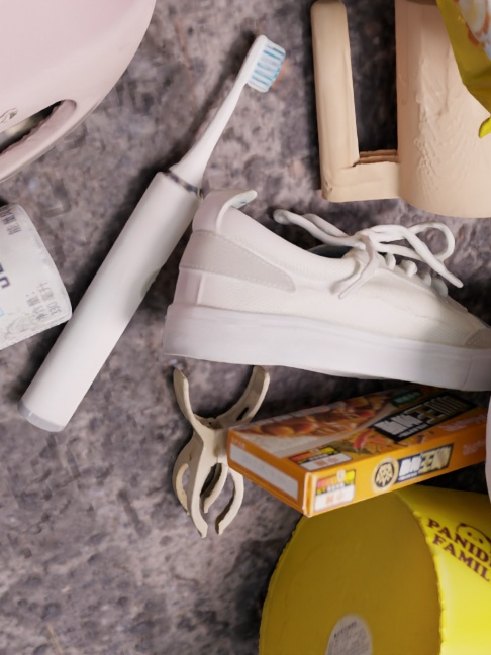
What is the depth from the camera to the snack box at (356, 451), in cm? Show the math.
Edges: (232, 469), (485, 408)
True size across the line of sight ≈ 15.0 cm
Apparent size = sqrt((485 - 232)^2 + (469 - 408)^2) = 260 px
Focal length ≈ 930 px
Depth = focal length * true size / apparent size = 930 * 15.0 / 260 = 53.7 cm
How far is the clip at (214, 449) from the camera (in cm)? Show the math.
Edges: (262, 367), (202, 537)
True size across the line of sight ≈ 10.3 cm
Apparent size = sqrt((262 - 202)^2 + (537 - 367)^2) = 180 px
Depth = focal length * true size / apparent size = 930 * 10.3 / 180 = 53.2 cm
